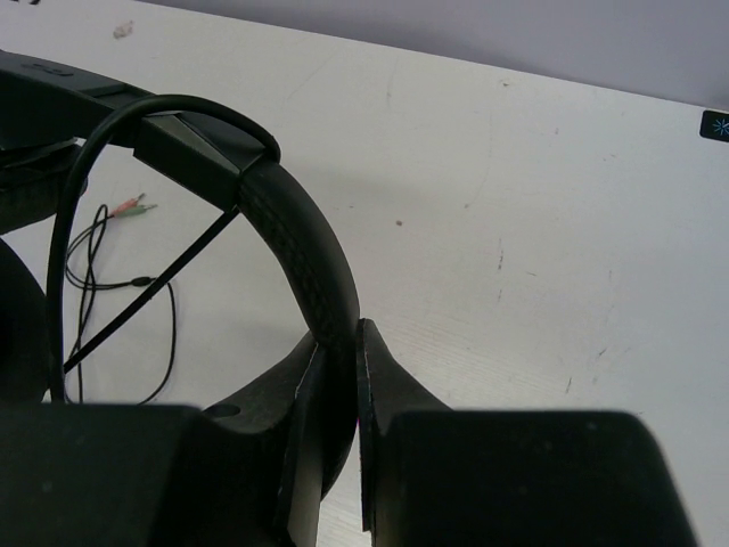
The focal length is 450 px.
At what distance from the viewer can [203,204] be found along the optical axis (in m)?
0.512

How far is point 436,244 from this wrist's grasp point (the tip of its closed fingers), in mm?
332

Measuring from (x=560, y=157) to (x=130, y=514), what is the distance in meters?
0.522

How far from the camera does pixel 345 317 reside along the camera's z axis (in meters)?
0.113

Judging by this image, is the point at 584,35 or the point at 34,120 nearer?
the point at 34,120

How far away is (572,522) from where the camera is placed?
0.098 ft

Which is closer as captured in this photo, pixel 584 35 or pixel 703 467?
pixel 703 467

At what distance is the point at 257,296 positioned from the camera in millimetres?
474

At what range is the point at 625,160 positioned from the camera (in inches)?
18.38

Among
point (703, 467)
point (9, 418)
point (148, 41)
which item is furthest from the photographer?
point (148, 41)

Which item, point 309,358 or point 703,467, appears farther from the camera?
point 703,467

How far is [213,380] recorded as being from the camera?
45.6 centimetres

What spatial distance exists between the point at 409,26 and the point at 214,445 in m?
0.569

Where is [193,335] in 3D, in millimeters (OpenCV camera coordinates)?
(-182, 58, 471)

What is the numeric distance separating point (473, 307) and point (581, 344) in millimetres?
107

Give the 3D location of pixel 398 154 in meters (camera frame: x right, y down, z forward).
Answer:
(0.037, -0.141, 0.500)

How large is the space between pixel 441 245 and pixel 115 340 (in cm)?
36.4

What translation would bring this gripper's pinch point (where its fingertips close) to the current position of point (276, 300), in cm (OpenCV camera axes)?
(-8.7, 0.4, 32.2)

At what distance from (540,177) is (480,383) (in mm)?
227

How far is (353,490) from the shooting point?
0.412 metres

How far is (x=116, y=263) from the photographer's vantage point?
0.504 meters

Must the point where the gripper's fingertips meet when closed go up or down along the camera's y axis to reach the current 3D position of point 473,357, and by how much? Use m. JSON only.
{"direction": "down", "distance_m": 0.058}

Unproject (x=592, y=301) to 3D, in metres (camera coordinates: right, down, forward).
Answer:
(0.222, 0.021, 0.432)

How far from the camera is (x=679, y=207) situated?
1.466 feet

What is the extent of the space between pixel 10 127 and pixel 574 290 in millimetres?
446

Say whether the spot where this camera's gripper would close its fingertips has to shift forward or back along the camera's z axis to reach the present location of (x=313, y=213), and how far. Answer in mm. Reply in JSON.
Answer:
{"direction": "back", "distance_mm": 40}

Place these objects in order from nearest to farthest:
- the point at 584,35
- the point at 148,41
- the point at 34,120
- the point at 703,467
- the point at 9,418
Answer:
1. the point at 9,418
2. the point at 34,120
3. the point at 703,467
4. the point at 584,35
5. the point at 148,41
